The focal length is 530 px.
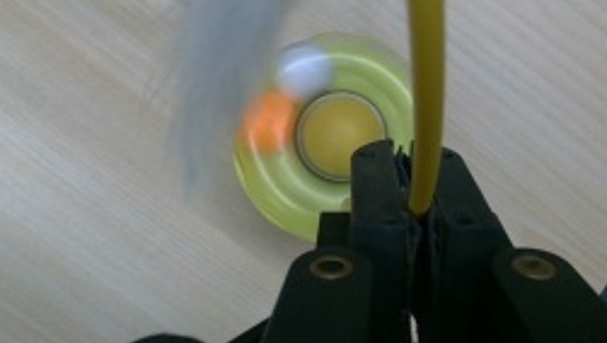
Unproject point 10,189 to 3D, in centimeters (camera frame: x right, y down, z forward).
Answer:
(-13.5, 0.8, 25.8)

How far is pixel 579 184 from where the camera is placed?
27.6 cm

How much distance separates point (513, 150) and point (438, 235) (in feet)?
0.700

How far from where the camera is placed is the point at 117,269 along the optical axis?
10.28 inches

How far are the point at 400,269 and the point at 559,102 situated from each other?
0.773 ft

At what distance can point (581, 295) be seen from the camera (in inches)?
2.46

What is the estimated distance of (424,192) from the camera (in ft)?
0.284

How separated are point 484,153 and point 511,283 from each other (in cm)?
21.9

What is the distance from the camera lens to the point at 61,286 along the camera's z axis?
10.25 inches

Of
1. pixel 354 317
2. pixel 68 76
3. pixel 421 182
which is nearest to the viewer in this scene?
pixel 354 317

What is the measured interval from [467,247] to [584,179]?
0.780 ft

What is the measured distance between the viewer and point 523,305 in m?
0.061

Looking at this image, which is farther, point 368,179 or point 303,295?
point 368,179

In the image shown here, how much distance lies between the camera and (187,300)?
0.263 meters

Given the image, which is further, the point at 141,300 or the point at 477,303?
the point at 141,300

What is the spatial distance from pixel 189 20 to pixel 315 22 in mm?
62

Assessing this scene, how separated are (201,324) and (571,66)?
23.7 cm

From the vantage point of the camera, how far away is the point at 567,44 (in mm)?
273

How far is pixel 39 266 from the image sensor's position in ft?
0.852

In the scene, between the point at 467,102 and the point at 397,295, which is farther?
the point at 467,102

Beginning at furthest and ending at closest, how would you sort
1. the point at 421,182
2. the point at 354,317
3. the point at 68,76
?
the point at 68,76
the point at 421,182
the point at 354,317

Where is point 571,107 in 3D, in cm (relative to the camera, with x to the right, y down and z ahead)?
(14.7, -3.5, 27.5)

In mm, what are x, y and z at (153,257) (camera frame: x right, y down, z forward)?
(-71, 41, 262)
